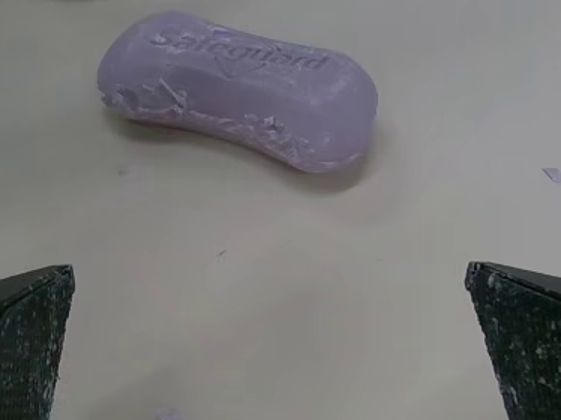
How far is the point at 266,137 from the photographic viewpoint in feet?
0.557

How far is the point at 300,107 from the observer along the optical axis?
0.163 m

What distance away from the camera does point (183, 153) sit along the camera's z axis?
18.6cm

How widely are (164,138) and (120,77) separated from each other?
2.6cm

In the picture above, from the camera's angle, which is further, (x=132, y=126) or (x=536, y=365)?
(x=132, y=126)

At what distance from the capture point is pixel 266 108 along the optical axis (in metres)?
0.166

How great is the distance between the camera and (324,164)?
170 mm

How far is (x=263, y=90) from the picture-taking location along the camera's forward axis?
166 mm

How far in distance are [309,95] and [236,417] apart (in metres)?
0.088

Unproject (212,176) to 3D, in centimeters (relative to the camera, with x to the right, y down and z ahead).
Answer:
(-2.2, -1.0, 18.2)

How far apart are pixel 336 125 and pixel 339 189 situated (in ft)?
0.087

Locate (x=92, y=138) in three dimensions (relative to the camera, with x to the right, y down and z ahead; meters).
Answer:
(-0.061, -0.023, 0.185)

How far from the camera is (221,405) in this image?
0.127 metres

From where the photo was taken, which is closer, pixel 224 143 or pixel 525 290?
pixel 525 290

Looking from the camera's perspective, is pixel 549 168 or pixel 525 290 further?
pixel 549 168

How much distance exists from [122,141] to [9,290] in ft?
0.372

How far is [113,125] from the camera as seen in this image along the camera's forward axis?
19.0 centimetres

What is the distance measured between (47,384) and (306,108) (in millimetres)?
104

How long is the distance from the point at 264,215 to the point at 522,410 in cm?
9.9

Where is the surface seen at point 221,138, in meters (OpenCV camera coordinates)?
(-0.019, -0.022, 0.183)

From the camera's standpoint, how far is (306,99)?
0.164 metres
